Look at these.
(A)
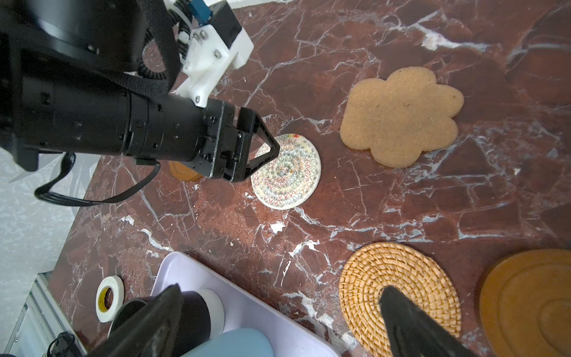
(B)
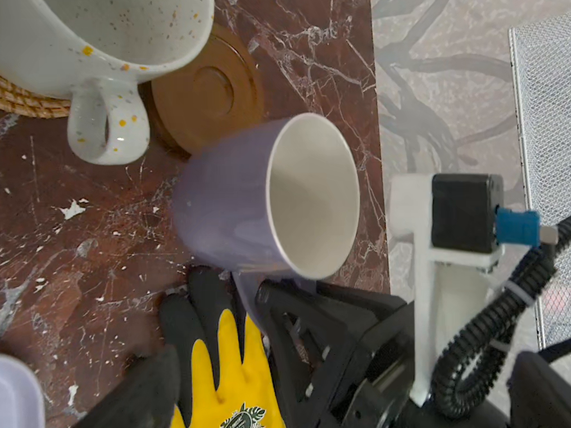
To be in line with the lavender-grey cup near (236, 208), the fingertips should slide 0.05 m left.
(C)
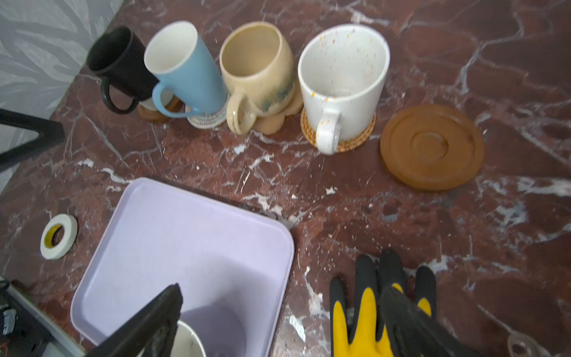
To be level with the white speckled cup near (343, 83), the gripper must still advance 0.25 m.
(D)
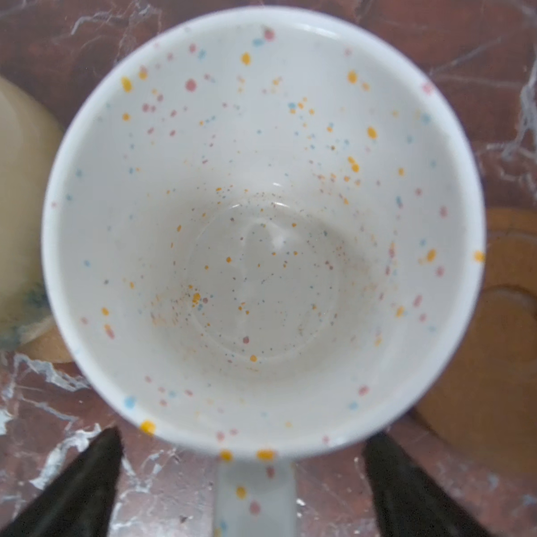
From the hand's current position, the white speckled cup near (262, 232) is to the right.
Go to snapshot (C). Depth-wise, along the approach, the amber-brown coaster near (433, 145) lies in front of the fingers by 0.18 m.
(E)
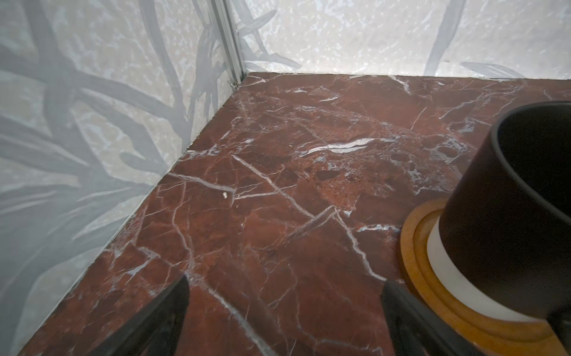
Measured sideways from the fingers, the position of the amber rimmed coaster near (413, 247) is 0.11 m right.
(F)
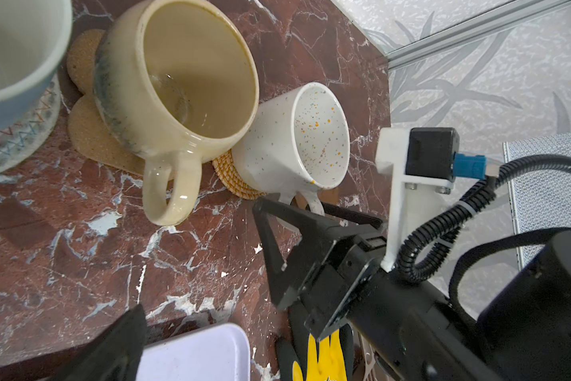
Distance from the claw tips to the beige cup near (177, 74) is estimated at 0.21 m.
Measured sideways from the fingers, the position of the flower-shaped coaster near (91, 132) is 0.13 m left.
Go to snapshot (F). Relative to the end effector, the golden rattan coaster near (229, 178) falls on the left.
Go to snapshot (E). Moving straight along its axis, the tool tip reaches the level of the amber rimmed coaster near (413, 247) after 0.06 m.
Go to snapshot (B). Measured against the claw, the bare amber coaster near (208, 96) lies left.
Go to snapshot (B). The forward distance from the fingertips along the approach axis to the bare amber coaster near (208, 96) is 0.24 m.
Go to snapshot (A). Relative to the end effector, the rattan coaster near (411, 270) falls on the right.
